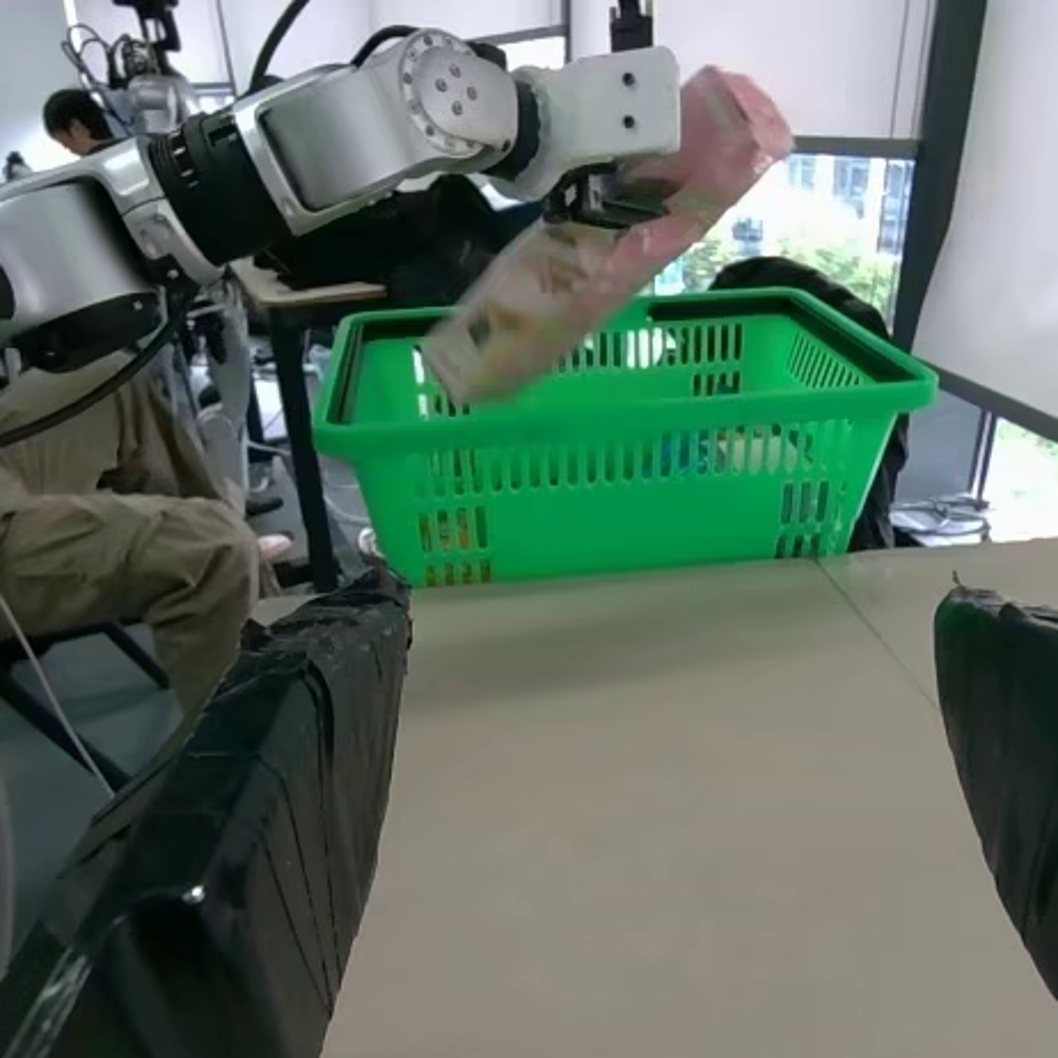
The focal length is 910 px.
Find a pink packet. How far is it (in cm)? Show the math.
Pixel: (559, 280)
Endpoints: (448, 387), (764, 95)
Apparent size = √((764 − 448)² + (387 − 95)²) = 430 px
Actual size ≈ 24.7 cm
Depth = focal length × actual size ÷ apparent size = 910 × 24.7 ÷ 430 = 52.3 cm
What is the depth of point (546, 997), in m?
0.323
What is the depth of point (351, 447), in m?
0.521
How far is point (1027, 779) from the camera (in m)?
0.080
